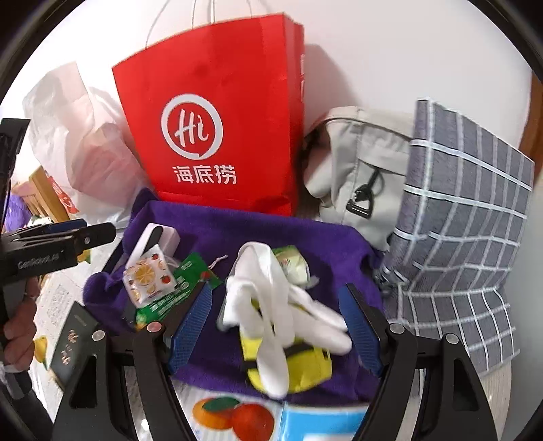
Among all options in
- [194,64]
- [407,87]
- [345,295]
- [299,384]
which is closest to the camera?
[345,295]

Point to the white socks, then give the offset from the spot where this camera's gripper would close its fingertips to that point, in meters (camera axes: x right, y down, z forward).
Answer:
[272, 305], offset (-0.004, 0.018, 0.019)

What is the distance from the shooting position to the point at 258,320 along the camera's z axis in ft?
0.45

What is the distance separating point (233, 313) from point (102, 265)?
11.64 inches

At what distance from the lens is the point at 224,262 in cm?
26.5

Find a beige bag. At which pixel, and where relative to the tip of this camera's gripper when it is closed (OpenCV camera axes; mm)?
[359, 163], offset (94, -113, 87)

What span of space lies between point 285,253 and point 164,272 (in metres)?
0.15

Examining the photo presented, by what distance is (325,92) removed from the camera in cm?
25.1

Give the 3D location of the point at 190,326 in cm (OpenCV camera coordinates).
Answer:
(-3.7, 4.1, 7.8)

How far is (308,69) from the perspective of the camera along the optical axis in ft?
0.75

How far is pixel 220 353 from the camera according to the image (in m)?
0.19

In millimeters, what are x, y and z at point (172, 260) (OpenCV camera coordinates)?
(-130, 37, 240)

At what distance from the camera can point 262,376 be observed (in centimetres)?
12.0

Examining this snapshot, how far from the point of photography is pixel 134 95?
6.86 inches

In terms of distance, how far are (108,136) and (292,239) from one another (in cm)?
35.7

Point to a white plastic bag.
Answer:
(78, 135)

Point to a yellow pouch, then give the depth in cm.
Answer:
[305,369], 12.7 cm

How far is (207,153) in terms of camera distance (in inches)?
8.95

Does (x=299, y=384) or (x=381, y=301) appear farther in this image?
(x=381, y=301)

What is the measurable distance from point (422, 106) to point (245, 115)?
0.17 metres

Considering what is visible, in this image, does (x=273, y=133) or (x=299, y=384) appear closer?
(x=299, y=384)

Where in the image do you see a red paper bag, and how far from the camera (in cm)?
(217, 119), 19.3 cm

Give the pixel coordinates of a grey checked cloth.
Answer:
(468,210)
